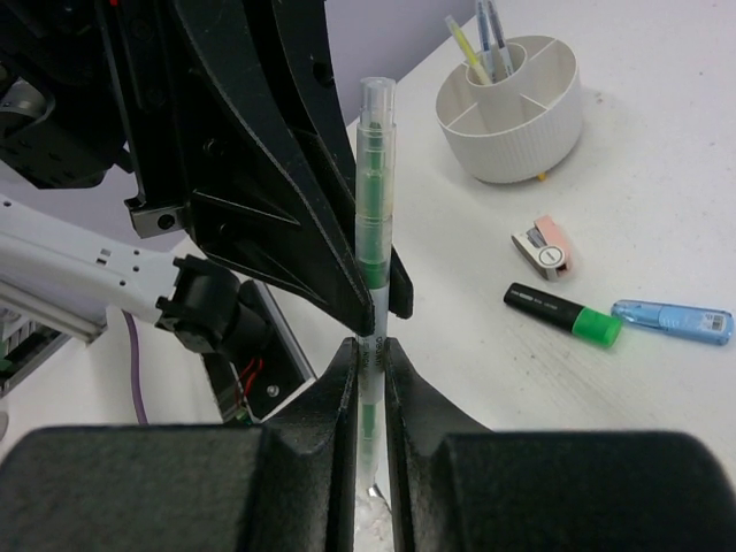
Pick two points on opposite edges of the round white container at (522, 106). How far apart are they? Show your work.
True span ~ 12.1 cm
Edges: (495, 67), (547, 170)
Span in the image = sqrt((547 - 495)**2 + (170 - 67)**2) = 115 px
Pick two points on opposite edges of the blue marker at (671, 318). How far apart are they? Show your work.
True span ~ 2.5 cm
Edges: (669, 334), (674, 305)
Span in the image = sqrt((674 - 669)**2 + (334 - 305)**2) = 29 px
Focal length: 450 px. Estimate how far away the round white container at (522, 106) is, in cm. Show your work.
Depth = focal length * true span / span in the image = 450 * 12.1 / 115 = 47.3 cm
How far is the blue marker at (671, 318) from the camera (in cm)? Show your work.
Depth = focal length * true span / span in the image = 450 * 2.5 / 29 = 38.8 cm
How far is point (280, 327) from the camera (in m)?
0.564
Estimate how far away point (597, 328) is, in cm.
38.2
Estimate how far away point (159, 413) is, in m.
0.590
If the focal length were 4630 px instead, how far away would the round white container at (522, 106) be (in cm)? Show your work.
Depth = focal length * true span / span in the image = 4630 * 12.1 / 115 = 487.2 cm
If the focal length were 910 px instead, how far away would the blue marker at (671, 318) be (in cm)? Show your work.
Depth = focal length * true span / span in the image = 910 * 2.5 / 29 = 78.4 cm
